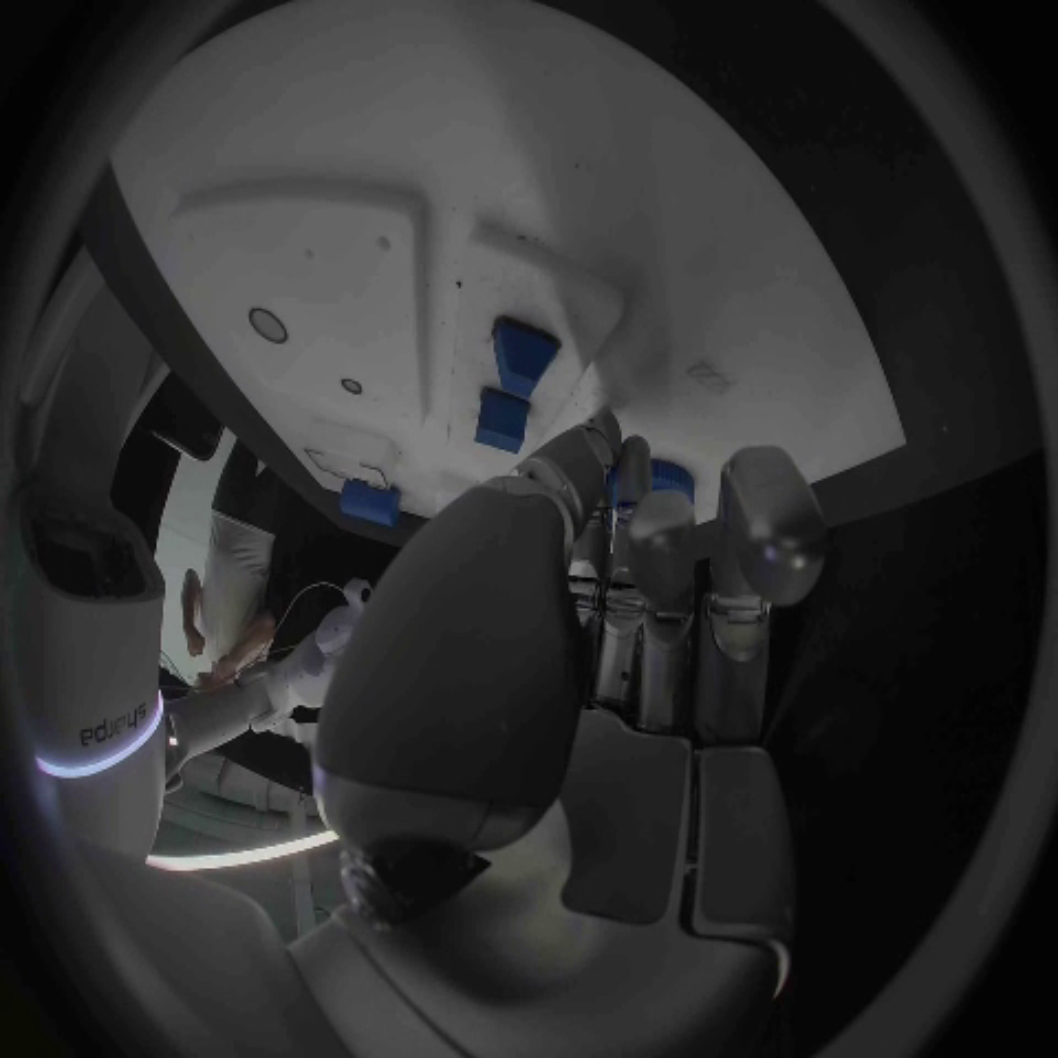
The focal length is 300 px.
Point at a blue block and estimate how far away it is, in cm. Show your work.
Pixel: (523, 353)
Endpoints: (494, 348), (542, 370)
Size in the image = sqrt((542 - 494)^2 + (370 - 348)^2) = 53 px
Physical size: about 1.7 cm
Depth = focal length * physical size / size in the image = 300 * 1.7 / 53 = 9.6 cm
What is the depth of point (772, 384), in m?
0.095
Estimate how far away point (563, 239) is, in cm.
7.3
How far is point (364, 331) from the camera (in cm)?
10.3
